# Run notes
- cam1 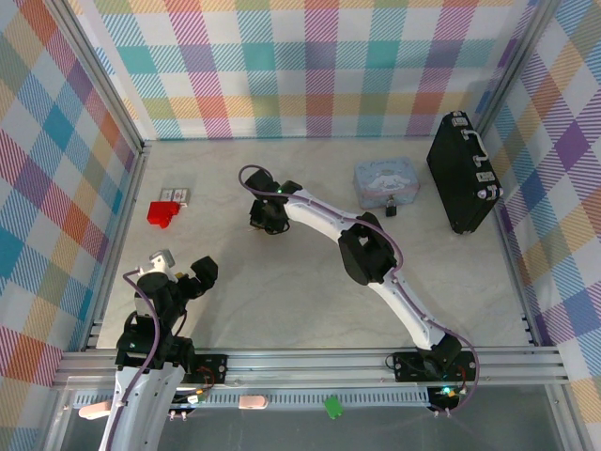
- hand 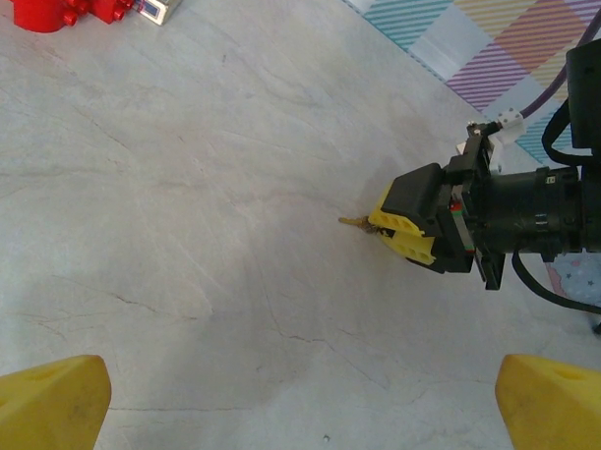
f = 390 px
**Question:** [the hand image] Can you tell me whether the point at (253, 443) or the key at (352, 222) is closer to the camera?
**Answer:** point at (253, 443)

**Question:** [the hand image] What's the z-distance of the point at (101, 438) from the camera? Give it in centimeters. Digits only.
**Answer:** 17.5

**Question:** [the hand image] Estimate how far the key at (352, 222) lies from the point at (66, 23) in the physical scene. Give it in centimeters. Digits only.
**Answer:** 25.4

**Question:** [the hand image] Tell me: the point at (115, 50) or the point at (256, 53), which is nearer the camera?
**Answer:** point at (115, 50)

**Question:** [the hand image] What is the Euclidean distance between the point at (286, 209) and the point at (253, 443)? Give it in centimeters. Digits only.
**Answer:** 16.2

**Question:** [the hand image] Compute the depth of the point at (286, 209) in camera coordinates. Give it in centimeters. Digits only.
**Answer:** 30.1

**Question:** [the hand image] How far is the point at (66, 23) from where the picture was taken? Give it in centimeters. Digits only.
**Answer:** 25.8

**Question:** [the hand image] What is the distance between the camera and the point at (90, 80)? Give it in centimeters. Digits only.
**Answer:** 25.6

